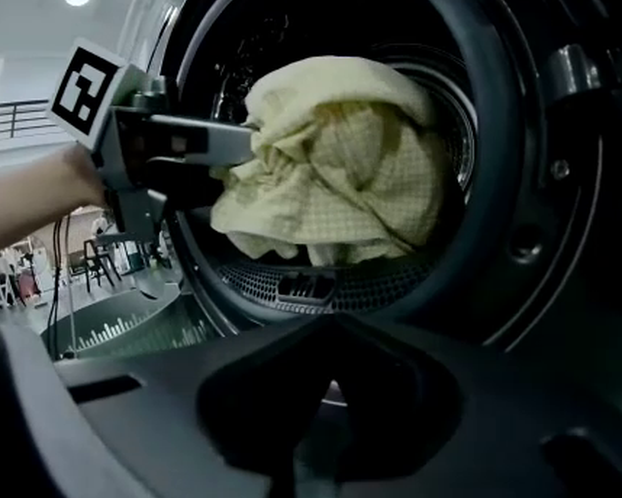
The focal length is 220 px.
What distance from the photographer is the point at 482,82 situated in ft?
0.22

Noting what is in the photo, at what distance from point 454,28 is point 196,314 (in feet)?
1.73

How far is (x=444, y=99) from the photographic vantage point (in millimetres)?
392

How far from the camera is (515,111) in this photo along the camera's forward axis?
0.06 metres

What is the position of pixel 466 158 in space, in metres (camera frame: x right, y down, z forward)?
(0.375, -0.206, 0.418)

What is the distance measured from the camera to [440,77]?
0.36 metres

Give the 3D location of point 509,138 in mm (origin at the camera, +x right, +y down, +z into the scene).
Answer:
(95, -49, 70)

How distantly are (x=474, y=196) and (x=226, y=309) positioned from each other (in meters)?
0.30

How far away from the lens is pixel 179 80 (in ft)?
0.74

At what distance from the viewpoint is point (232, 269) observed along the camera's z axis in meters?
0.29

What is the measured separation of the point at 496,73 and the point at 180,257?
0.41 metres

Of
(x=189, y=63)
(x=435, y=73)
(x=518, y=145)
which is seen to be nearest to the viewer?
(x=518, y=145)

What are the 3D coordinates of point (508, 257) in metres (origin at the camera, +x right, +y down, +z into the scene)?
(0.107, 0.009, 0.094)

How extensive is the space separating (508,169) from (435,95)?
51.2cm

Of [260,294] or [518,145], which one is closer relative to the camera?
[518,145]

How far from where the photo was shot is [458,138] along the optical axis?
0.41m

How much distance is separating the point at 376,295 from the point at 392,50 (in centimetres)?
60.0

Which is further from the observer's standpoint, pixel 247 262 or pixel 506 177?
pixel 247 262

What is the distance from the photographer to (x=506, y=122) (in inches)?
2.69

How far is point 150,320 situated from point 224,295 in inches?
7.05

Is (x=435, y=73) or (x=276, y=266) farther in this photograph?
(x=435, y=73)

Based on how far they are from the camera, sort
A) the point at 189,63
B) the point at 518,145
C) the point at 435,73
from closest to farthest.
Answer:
the point at 518,145
the point at 189,63
the point at 435,73

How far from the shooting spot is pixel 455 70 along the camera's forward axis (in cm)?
32.5
